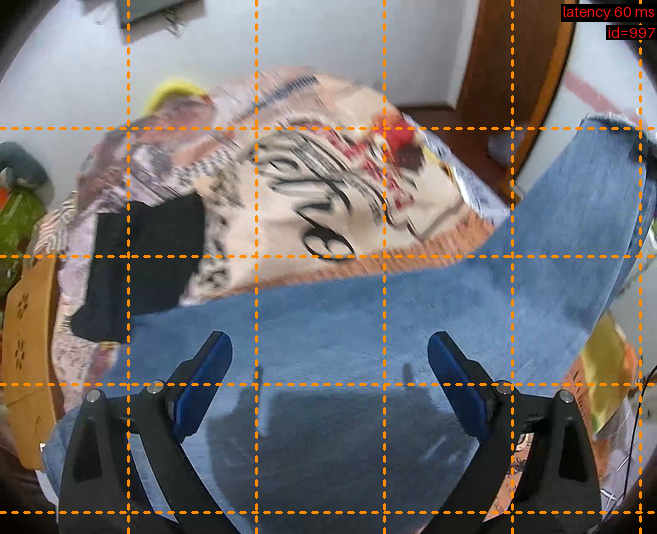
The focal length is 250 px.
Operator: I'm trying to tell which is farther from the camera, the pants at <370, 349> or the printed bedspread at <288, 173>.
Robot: the printed bedspread
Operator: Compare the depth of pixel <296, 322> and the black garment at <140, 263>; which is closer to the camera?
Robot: pixel <296, 322>
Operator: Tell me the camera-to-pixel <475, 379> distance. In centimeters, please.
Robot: 7.2 cm
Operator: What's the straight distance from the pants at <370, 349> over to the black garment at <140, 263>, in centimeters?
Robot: 35.7 cm
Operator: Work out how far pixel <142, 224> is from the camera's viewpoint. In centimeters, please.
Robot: 35.2 cm
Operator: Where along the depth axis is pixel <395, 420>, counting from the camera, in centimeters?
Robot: 13.7 cm
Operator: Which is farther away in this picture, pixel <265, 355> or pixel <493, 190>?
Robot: pixel <493, 190>
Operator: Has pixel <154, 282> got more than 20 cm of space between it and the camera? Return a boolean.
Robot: true
